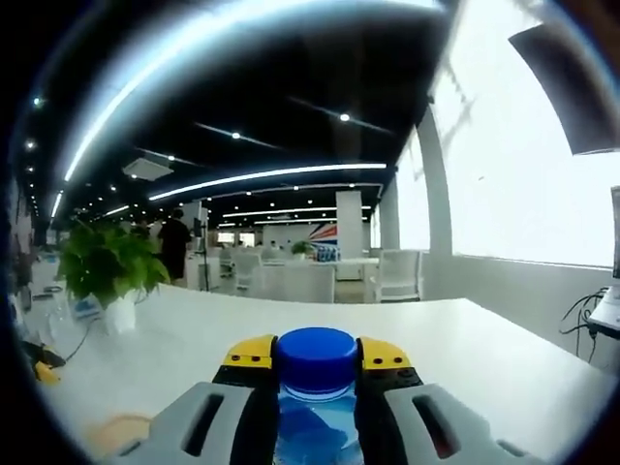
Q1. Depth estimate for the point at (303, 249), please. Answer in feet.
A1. 12.5 ft.

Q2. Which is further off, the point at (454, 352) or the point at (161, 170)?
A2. The point at (161, 170).

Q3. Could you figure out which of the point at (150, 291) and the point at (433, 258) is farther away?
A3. The point at (433, 258).

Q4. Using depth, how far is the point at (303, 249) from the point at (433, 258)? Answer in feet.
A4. 7.7 ft.

